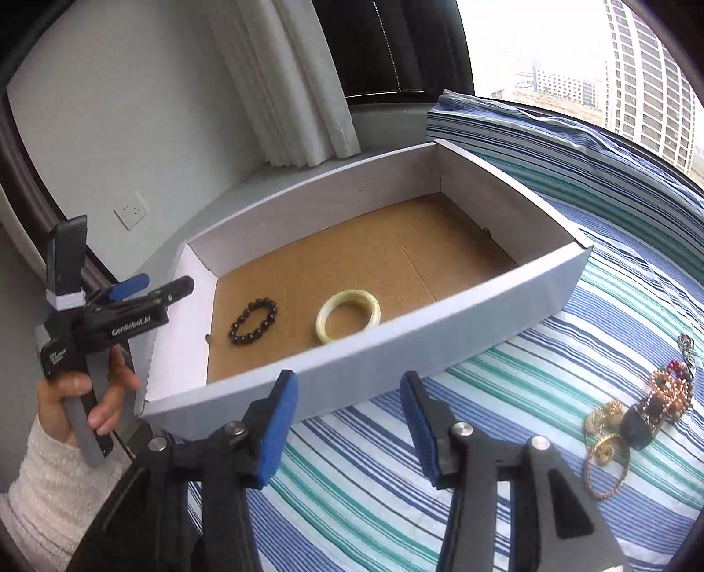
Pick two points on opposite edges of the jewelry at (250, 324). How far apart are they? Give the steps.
True size ≈ 8.2 cm
Edges: (235, 345), (271, 299)
Size in the image = √((271 - 235)² + (345 - 299)²) = 58 px
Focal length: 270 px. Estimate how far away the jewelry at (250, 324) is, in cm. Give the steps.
Distance = focal length × true size / size in the image = 270 × 8.2 / 58 = 38.2 cm
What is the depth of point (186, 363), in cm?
30.0
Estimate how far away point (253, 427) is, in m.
0.080
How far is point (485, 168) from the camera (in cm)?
29.0
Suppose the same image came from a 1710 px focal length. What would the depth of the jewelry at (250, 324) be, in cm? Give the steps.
Distance = focal length × true size / size in the image = 1710 × 8.2 / 58 = 241.8 cm
